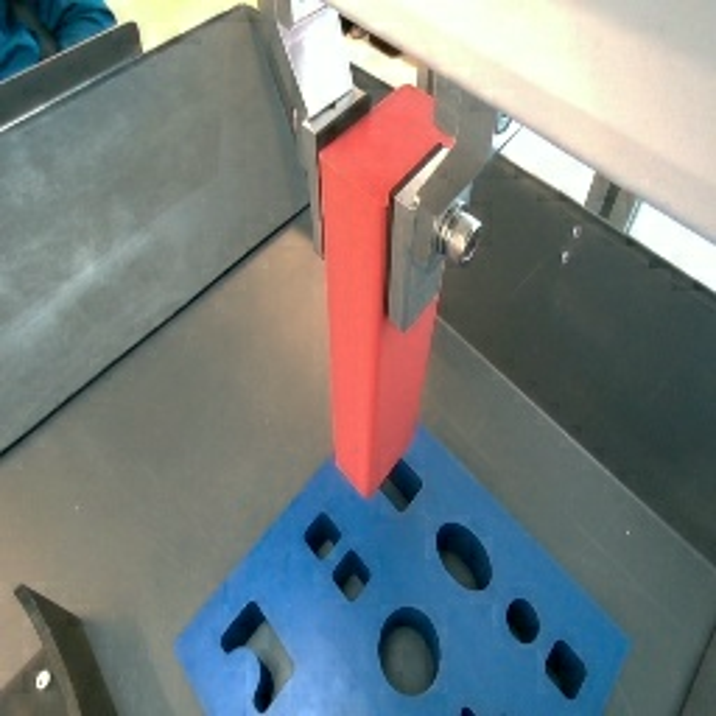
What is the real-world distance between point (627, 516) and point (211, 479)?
1.273 ft

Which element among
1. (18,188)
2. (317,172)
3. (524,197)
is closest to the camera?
(317,172)

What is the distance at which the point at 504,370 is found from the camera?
0.462 metres

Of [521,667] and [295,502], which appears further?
[295,502]

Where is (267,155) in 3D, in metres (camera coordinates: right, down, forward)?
(-0.110, -0.202, 0.579)

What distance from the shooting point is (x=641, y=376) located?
1.178 ft

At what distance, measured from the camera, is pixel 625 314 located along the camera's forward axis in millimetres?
355

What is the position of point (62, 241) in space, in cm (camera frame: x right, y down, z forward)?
(-32.3, -9.8, 48.7)

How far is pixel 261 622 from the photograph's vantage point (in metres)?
0.349

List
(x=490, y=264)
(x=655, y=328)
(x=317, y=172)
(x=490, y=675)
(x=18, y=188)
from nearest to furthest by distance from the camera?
(x=317, y=172)
(x=490, y=675)
(x=655, y=328)
(x=490, y=264)
(x=18, y=188)

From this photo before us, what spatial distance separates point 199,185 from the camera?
548 mm

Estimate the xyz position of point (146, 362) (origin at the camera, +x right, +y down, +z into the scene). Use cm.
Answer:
(-22.9, 0.4, 49.1)

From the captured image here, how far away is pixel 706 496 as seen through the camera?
35.2cm

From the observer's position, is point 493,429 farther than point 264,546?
Yes

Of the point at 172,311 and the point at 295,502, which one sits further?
the point at 172,311

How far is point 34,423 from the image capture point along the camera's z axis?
1.488ft

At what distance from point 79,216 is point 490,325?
468 millimetres

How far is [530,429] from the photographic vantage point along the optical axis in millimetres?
434

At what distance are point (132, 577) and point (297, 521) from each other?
0.529ft

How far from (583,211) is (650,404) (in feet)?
0.438

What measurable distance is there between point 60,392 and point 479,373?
1.485 feet

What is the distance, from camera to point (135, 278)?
50.9 centimetres

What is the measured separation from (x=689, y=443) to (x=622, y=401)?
0.052m
